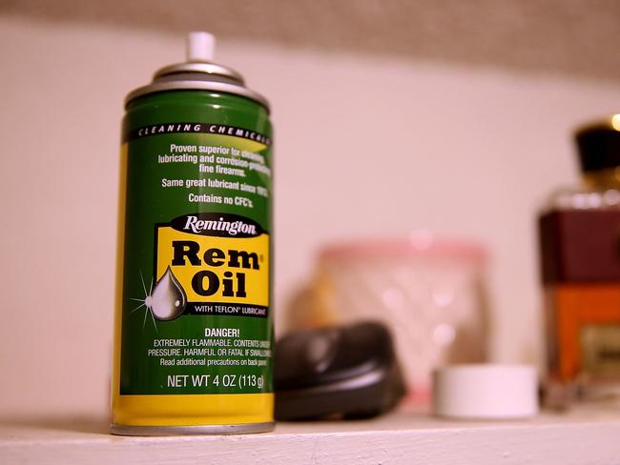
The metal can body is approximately 0.051 metres in width.
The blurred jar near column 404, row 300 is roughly 0.091 metres across.
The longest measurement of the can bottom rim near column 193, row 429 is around 0.054 metres.
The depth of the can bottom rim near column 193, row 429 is 0.351 metres.
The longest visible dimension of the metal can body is 0.116 metres.
